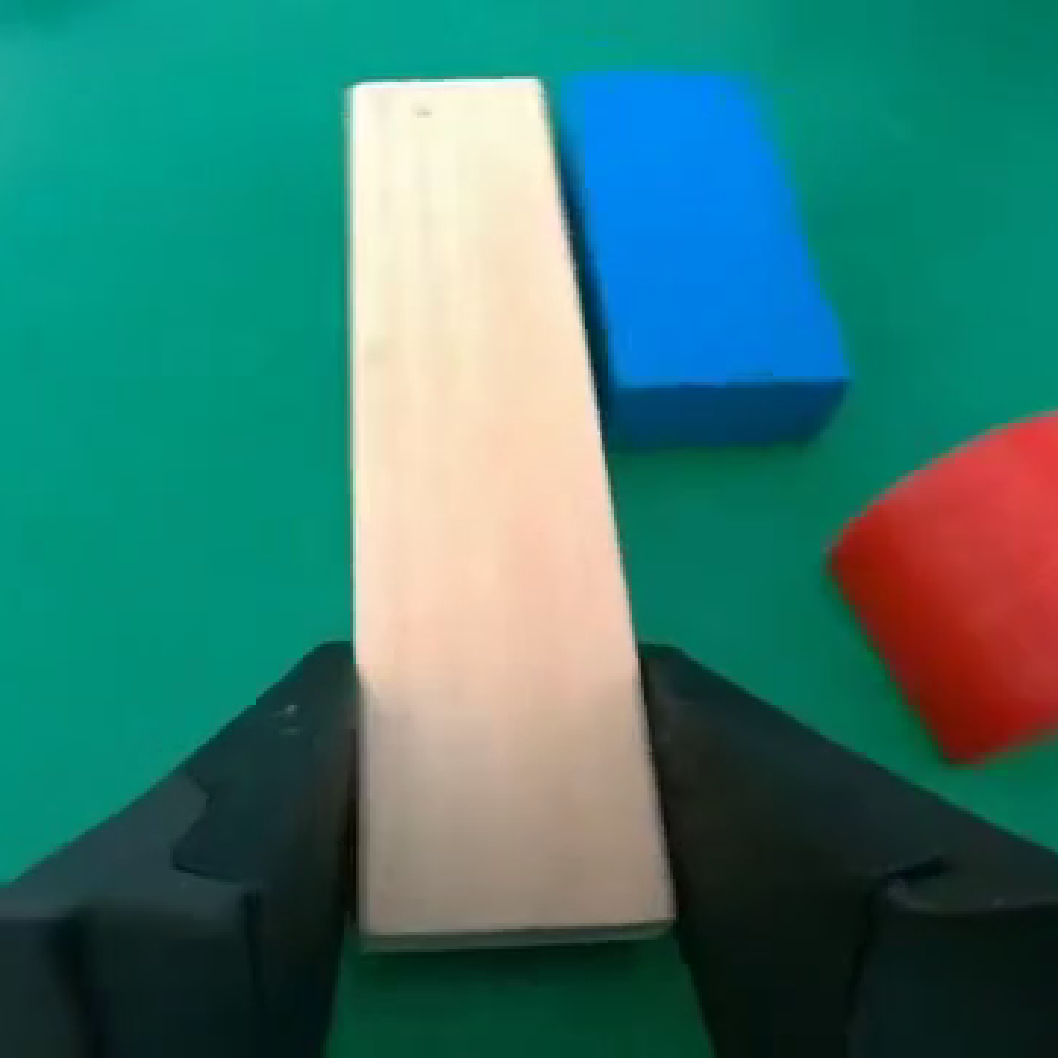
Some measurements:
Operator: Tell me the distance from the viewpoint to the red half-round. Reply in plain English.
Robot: Relative to the camera, the red half-round sits at a depth of 9.6cm.
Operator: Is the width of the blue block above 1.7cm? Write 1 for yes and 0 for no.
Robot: 1
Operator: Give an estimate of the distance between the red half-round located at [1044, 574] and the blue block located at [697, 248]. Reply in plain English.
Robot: The straight-line distance between the red half-round and the blue block is 5.7cm.
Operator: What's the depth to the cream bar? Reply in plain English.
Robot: By my estimate, the cream bar is 11.3cm from the camera.
